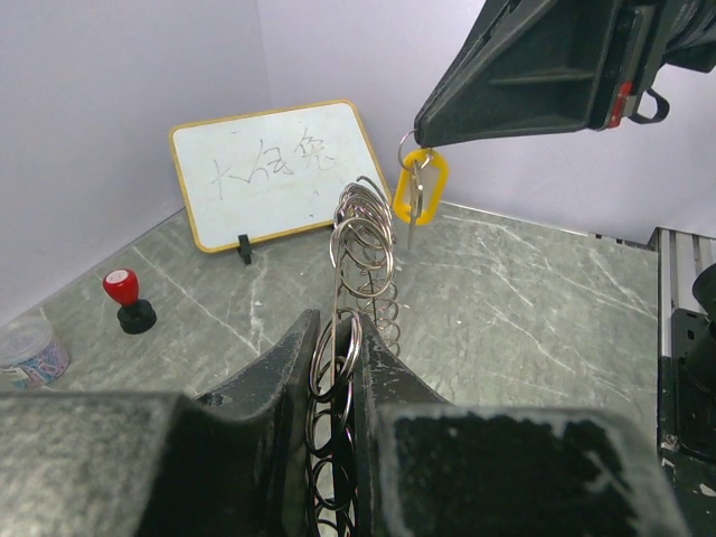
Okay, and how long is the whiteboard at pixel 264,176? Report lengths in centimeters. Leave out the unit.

30

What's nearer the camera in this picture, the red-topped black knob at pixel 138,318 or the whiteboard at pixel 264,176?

red-topped black knob

